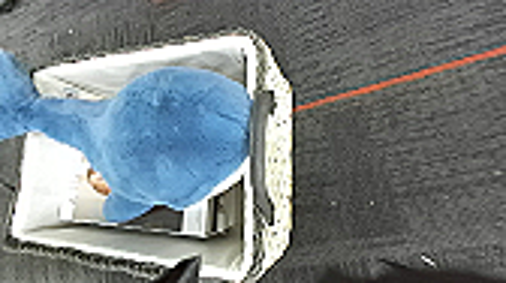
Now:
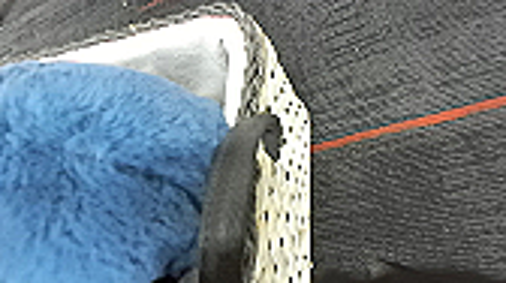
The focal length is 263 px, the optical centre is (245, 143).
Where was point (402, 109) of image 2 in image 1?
[348, 83]
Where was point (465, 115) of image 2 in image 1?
[385, 87]
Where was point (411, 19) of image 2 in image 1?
[358, 21]
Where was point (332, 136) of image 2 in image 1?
[306, 101]
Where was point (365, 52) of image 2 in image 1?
[328, 44]
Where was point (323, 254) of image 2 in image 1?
[298, 175]
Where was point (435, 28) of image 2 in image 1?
[372, 28]
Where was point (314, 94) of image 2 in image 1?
[294, 73]
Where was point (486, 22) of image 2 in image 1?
[403, 25]
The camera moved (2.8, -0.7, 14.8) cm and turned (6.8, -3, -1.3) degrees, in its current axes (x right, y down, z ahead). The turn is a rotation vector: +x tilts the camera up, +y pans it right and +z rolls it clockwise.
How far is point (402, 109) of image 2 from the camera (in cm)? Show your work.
Same point in image 1: (348, 83)
Lens distortion: small
With the camera's turn undone = (348, 83) rotated by (-6.8, 3, 1.3) degrees = (363, 117)
Disparity in x = 363 − 402 = -39 px
Pixels from centre = 363 − 245 = 118 px
Depth = (focal length × move right − pixels from centre × move ahead) ÷ disparity = (263 × 2.8 − 118 × 14.8) ÷ (-39) = (736.4 − 1746.4) ÷ (-39) = -1010 ÷ (-39) = 25.9 cm
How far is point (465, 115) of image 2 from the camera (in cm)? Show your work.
Same point in image 1: (385, 87)
Lens distortion: small
With the camera's turn undone = (385, 87) rotated by (-6.8, 3, 1.3) degrees = (401, 121)
Disparity in x = 401 − 465 = -64 px
Pixels from centre = 401 − 245 = 156 px
Depth = (focal length × move right − pixels from centre × move ahead) ÷ disparity = (263 × 2.8 − 156 × 14.8) ÷ (-64) = (736.4 − 2308.8) ÷ (-64) = -1572.4 ÷ (-64) = 24.6 cm
